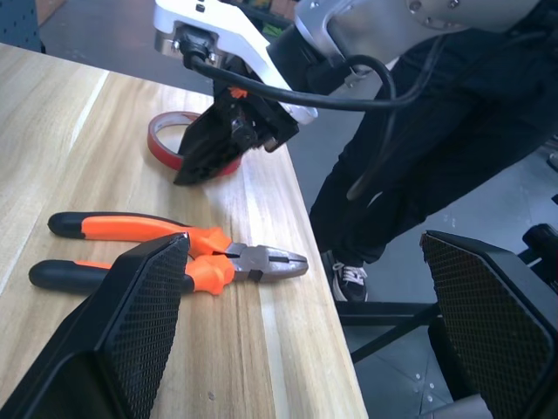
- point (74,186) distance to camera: 0.235m
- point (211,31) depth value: 0.190m
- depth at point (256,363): 0.189m
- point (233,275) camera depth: 0.211m
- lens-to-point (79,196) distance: 0.230m
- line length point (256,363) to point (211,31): 0.186m
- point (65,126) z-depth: 0.273m
